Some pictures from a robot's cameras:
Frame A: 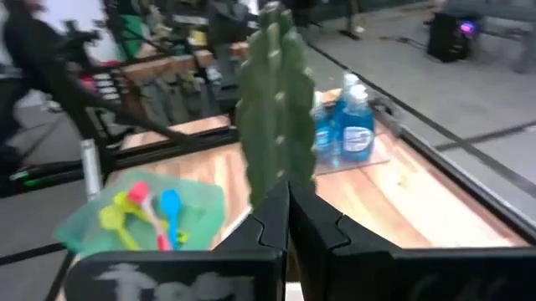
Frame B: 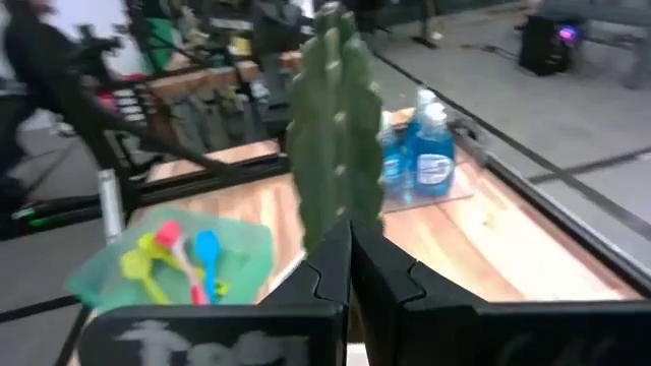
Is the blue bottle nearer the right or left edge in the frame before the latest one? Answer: Right
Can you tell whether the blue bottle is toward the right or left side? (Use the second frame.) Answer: Right
